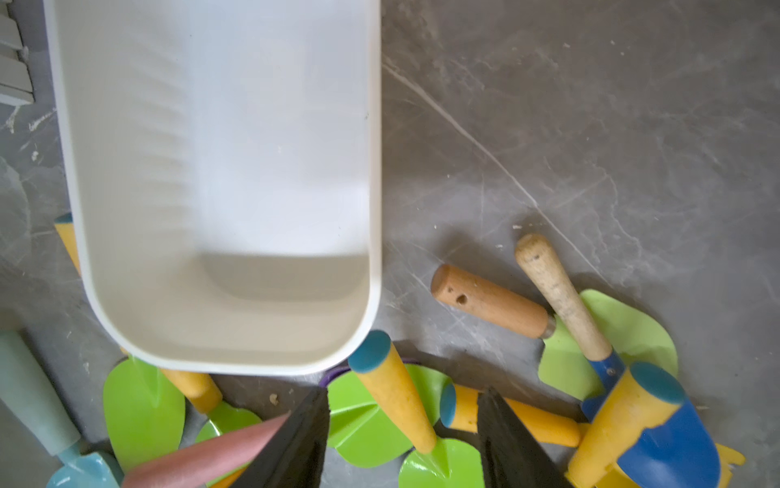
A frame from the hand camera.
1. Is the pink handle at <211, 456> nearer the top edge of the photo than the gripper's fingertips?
No.
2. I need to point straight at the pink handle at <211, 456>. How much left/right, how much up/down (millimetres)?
Left 114 mm, down 96 mm.
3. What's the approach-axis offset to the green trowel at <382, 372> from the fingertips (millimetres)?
41 mm.
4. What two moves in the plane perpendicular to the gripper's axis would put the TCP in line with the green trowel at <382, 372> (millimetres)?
Left 7 mm, down 35 mm.
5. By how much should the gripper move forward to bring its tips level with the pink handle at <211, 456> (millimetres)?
33 mm.
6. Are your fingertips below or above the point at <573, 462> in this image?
Above.
